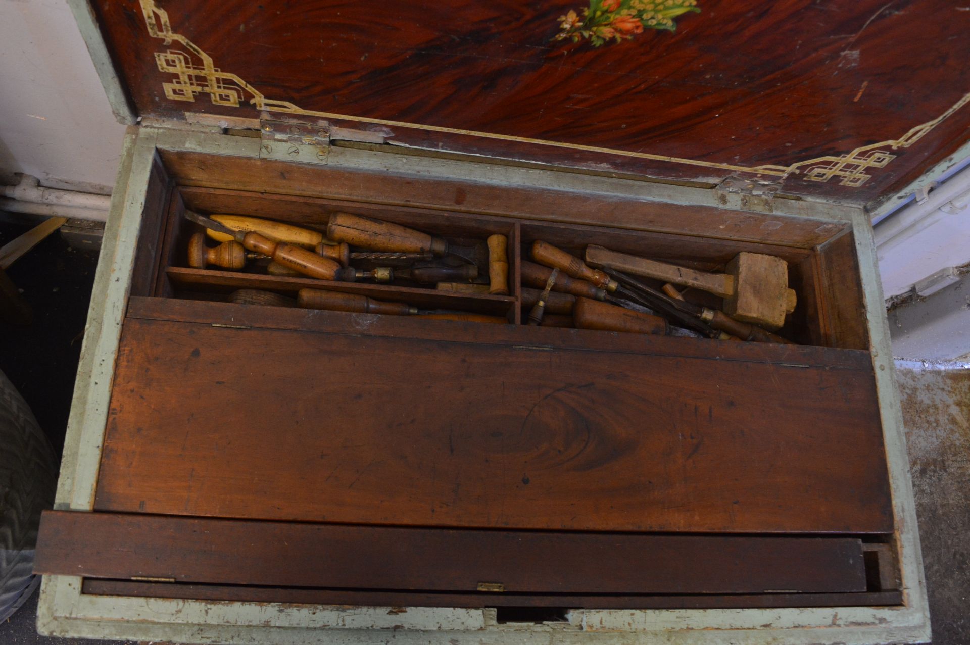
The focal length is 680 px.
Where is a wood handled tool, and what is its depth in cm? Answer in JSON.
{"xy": [737, 285], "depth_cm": 93.0}
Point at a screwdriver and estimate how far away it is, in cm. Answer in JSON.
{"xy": [279, 251], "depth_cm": 82.6}
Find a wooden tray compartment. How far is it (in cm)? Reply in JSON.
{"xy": [487, 392], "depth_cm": 75.5}
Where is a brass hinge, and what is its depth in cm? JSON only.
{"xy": [294, 141], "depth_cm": 79.2}
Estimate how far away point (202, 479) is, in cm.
69.4
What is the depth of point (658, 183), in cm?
86.6
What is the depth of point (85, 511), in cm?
67.4
